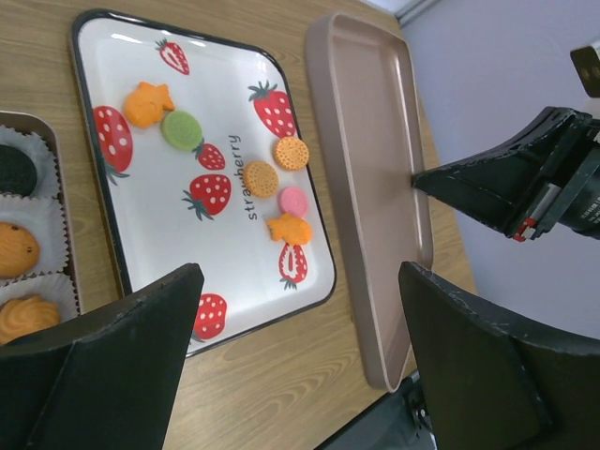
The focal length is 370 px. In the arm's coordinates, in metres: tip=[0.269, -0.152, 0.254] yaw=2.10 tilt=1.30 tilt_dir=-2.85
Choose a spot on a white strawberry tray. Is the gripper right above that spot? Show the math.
White strawberry tray: pixel (155, 234)
Where the gripper would land: (126, 316)
Offset right in the image: about 0.015 m
Offset up in the image: about 0.078 m
Image right, in the arm's axes = (cos(yaw), sin(yaw)) = (cos(2.10), sin(2.10)) = (-0.505, 0.863)
Image up, in the arm's axes = (-sin(yaw), cos(yaw)) = (-0.863, -0.505)
Move = offset right * image right + offset up * image up = 0.015 * (-0.505, 0.863) + 0.078 * (-0.863, -0.505) = (-0.075, -0.026) m
Target = tip + move = (0.269, -0.152) + (-0.075, -0.026) = (0.194, -0.178) m
Length of the move = sqrt((-0.075)^2 + (-0.026)^2) = 0.079 m
Lined up (within 0.02 m)? 0.079 >= 0.02, so no
